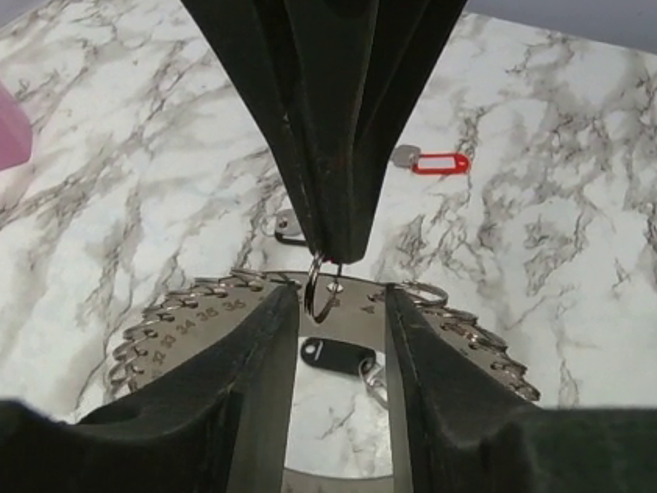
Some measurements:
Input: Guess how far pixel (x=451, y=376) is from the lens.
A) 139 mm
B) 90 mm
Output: B
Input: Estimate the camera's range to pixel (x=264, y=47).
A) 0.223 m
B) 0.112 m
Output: B
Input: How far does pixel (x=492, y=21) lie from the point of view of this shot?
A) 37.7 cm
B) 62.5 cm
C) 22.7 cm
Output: B
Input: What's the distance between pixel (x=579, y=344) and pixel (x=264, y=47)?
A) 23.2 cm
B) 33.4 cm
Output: B
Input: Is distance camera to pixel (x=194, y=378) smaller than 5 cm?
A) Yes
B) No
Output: B
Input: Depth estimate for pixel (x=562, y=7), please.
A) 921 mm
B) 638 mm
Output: B
